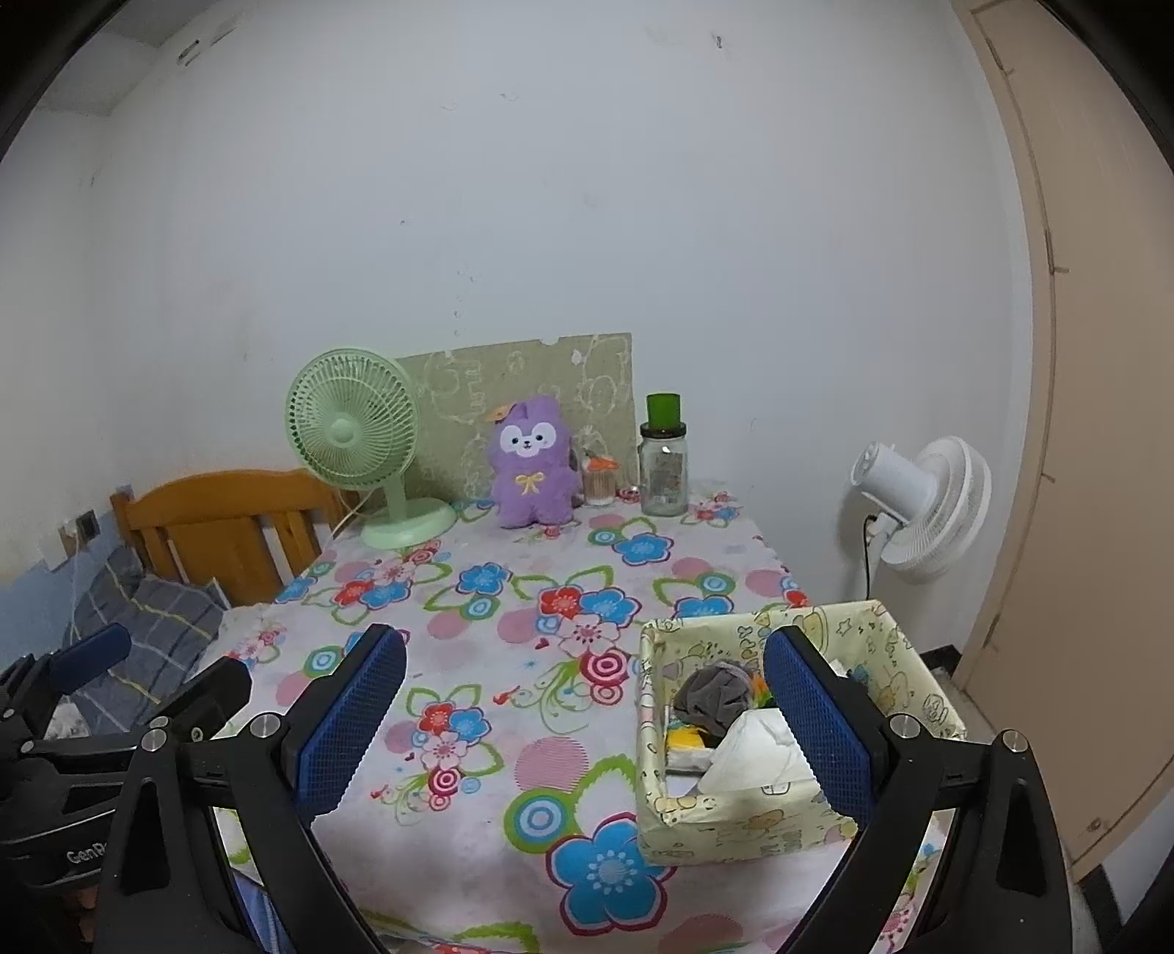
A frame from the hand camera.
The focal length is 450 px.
Operator: Estimate the offset from the camera to the purple plush in mm, expressed along x forward, y left, z up.
Robot: [701, 85, 64]
